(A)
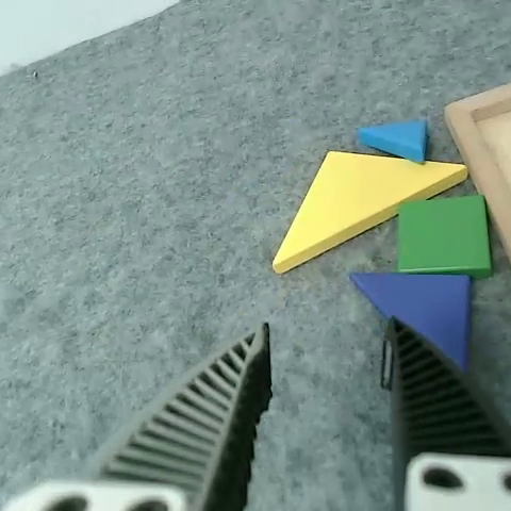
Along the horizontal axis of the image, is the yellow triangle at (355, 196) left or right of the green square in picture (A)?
Left
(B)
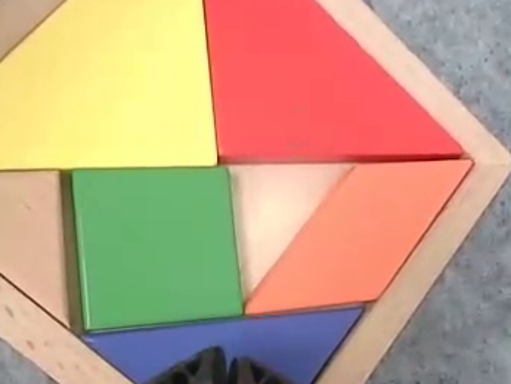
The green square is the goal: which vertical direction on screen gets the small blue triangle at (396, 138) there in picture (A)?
Down
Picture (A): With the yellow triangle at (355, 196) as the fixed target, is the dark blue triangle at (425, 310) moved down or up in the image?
Up
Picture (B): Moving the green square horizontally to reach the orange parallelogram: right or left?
Right
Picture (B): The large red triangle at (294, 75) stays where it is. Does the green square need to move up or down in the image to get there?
Up
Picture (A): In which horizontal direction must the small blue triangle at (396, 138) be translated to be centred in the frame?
Left
